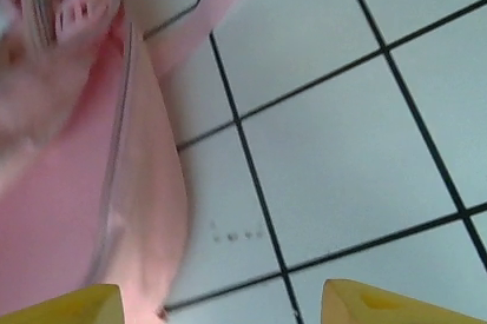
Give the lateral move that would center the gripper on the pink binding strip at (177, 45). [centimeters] 3 centimeters to the left, roughly.
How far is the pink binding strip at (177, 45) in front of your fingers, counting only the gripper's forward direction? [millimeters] I'd say 273 millimeters.
